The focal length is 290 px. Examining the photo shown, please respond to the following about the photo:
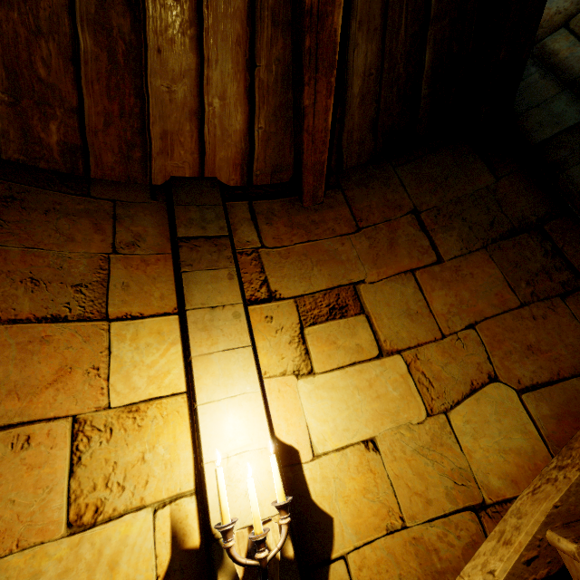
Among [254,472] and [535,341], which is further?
[535,341]

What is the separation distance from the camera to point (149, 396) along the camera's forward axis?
6.82 feet

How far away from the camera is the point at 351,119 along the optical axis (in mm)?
2877

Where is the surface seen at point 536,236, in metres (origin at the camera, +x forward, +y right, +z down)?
(2.65, 2.25, -0.48)

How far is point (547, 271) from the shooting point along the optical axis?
8.33ft

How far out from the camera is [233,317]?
7.89 ft

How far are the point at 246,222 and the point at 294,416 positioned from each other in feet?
6.36

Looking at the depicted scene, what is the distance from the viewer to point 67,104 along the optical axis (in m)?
2.16

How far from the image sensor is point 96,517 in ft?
5.52

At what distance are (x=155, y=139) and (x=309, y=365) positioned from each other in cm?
240

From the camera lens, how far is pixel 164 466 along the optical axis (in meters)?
1.92

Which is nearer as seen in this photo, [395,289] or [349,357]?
[349,357]

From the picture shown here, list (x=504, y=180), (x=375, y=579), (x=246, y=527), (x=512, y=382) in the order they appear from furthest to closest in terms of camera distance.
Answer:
(x=504, y=180) > (x=512, y=382) > (x=375, y=579) > (x=246, y=527)

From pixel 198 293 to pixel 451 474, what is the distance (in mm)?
2420

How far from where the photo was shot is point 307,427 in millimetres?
2260

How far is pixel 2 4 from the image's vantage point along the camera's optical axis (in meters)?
1.65

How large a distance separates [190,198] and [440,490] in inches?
128

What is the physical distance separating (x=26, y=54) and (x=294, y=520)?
11.6 feet

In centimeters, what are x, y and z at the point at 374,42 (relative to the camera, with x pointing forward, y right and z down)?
(231, 68, -197)

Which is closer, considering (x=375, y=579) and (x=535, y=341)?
(x=375, y=579)

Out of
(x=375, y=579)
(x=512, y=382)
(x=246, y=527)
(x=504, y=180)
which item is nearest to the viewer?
(x=246, y=527)

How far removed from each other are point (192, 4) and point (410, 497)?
3.67 meters

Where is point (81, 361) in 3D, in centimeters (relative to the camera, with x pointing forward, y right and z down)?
(201, -144, 49)
